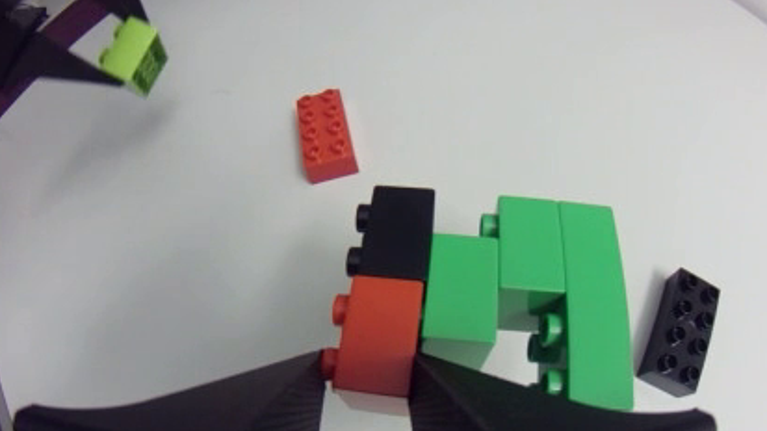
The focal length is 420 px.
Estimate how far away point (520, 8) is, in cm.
32.6
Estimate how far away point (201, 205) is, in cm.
27.4
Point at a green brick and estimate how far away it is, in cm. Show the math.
Position in the image: (459, 311)
Endpoints: (426, 297), (496, 304)
Span in pixels = sqrt((496 - 426)^2 + (304 - 297)^2) = 70 px
Physical span: about 1.8 cm
Depth = focal length * physical span / span in pixels = 420 * 1.8 / 70 = 10.8 cm
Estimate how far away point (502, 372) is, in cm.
19.9
